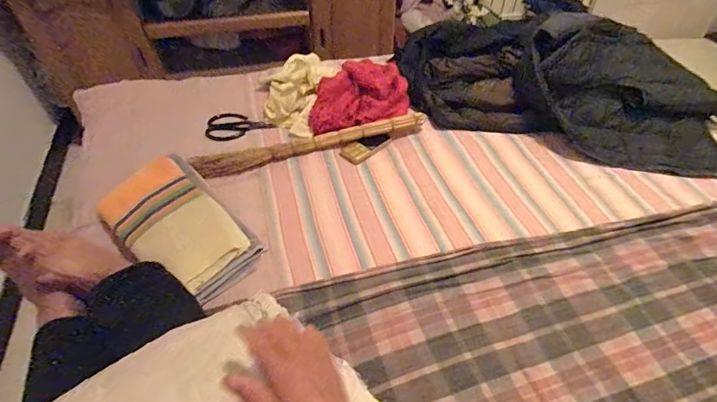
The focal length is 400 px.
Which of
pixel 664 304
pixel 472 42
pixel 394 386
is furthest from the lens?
pixel 472 42

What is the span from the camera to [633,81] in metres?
0.961

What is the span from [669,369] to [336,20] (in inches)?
59.92

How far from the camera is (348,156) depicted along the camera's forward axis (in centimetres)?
92.4

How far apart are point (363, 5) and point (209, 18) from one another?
596 mm

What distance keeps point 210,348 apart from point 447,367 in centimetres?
35.1

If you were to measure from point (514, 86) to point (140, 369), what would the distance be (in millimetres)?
988

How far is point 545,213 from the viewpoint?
2.727 ft

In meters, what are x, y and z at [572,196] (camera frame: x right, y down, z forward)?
(0.474, -0.010, 0.872)

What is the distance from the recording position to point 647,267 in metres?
0.734

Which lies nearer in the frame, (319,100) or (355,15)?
(319,100)

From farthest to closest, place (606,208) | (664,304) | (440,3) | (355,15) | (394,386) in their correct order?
(440,3) > (355,15) > (606,208) > (664,304) > (394,386)

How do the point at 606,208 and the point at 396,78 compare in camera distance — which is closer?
the point at 606,208

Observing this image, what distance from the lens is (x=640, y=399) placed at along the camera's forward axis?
57.9 cm

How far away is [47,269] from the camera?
61.8 centimetres

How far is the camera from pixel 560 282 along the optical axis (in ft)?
2.299

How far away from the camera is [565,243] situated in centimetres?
75.6

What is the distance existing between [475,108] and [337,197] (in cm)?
44.9

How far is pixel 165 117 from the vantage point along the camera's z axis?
1.271m

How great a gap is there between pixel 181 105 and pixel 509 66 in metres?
0.959

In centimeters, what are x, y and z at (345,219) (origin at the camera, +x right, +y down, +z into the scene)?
(-2.6, 3.7, 82.4)

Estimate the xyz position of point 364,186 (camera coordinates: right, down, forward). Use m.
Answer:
(0.014, -0.032, 0.884)

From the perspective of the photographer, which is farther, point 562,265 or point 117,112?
point 117,112
